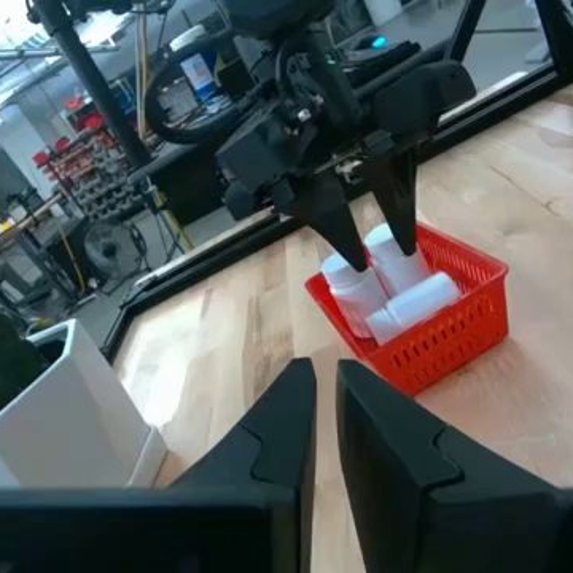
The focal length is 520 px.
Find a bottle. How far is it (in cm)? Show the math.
Pixel: (435, 293)
Endpoints: (370, 331), (452, 282)
Size in pixels = √((452 - 370)² + (331 - 282)²) = 96 px
Actual size ≈ 7.1 cm
Depth = focal length · actual size / size in pixels = 520 · 7.1 / 96 = 38.5 cm
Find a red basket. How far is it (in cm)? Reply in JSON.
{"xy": [462, 331], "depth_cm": 34.8}
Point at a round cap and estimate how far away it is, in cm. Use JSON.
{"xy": [385, 249], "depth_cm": 39.4}
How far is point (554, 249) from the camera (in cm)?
42.7
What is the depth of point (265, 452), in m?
0.065
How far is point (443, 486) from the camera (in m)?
0.058
